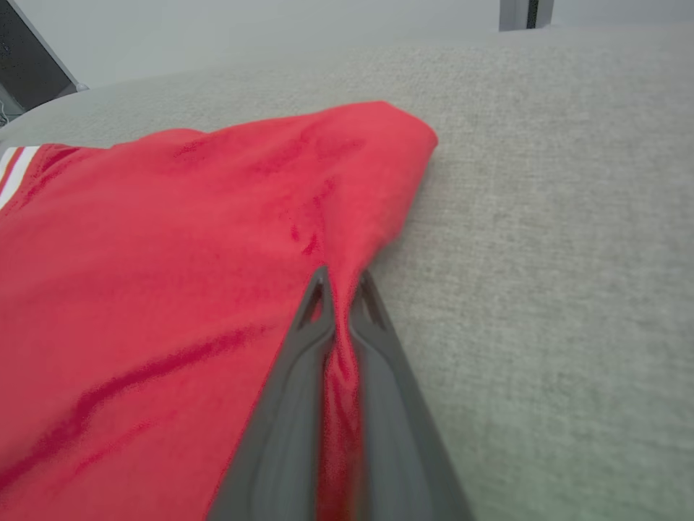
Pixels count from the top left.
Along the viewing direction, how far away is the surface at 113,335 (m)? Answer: 0.100 m from the camera.
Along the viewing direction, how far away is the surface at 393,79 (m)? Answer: 0.199 m from the camera.
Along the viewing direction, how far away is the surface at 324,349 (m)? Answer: 0.076 m from the camera.
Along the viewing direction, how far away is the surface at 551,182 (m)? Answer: 0.119 m from the camera.
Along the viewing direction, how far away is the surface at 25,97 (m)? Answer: 1.498 m from the camera.
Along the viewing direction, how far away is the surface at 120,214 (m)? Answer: 0.125 m from the camera.
